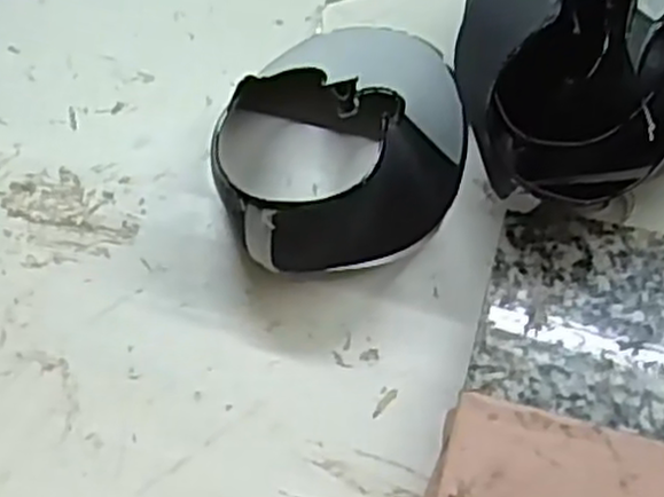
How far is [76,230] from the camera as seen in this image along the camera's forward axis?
0.52 meters

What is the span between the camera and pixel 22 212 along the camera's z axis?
0.53m

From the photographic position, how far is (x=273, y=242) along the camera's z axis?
45.6 cm

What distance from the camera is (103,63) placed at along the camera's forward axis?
615mm

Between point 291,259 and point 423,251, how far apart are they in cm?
8.3

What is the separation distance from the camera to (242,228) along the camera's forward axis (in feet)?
1.50

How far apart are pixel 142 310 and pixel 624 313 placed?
0.850ft

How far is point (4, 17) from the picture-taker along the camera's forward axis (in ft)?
2.13

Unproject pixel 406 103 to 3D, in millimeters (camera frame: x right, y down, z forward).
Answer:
(46, -90, 534)

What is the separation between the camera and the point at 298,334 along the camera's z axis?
47.2 centimetres

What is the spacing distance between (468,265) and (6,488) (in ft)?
0.90

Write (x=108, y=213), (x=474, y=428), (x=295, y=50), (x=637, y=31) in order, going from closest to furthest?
(x=474, y=428), (x=637, y=31), (x=108, y=213), (x=295, y=50)

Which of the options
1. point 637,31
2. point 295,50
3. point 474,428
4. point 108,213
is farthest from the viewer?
point 295,50

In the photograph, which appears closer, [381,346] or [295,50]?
[381,346]

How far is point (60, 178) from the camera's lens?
1.796 feet

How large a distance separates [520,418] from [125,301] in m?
0.23

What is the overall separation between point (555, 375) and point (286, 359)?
0.456 ft

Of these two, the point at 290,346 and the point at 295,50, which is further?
the point at 295,50

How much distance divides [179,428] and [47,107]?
0.27 m

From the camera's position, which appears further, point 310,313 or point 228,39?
point 228,39

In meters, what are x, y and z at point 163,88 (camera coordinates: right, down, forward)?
(-0.117, -0.111, 0.596)

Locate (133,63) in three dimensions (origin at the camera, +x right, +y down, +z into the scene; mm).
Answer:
(-142, -132, 613)

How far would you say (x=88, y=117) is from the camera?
57.9 cm
